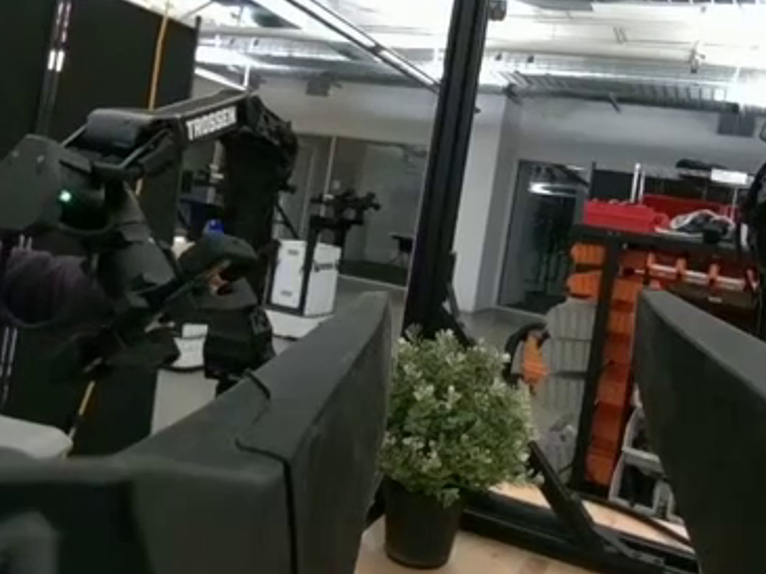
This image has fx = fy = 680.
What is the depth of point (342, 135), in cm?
544.8
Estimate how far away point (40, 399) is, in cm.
242.6
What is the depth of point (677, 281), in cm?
236.8
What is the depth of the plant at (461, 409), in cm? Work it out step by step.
Physical size: about 13.5 cm
Endpoints: (448, 504), (471, 348)
Size in pixels = sqrt((471 - 448)^2 + (504 - 348)^2) = 158 px
Distance from the camera = focal length * physical size / size in pixels = 680 * 13.5 / 158 = 58.1 cm
